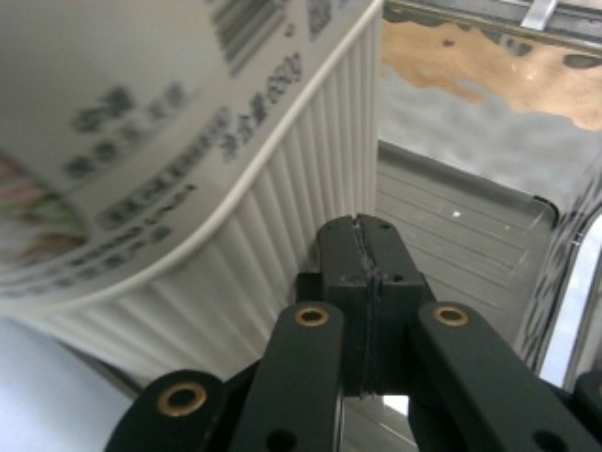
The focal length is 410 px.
### What is the depth value of the point at x=503, y=78? Roughly is fine.
Estimated at 6 inches.

### Which one is less deep in the scene, the point at x=405, y=157 or the point at x=601, y=298?
It looks like the point at x=601, y=298 is nearer.

### What's the depth of the point at x=422, y=223 in this frame? Roughly is fine.
The camera is 7 inches from the point at x=422, y=223.

### How far away does the point at x=486, y=206 sit from the point where this was shot? Roughly is fine.
It's 7 inches away.

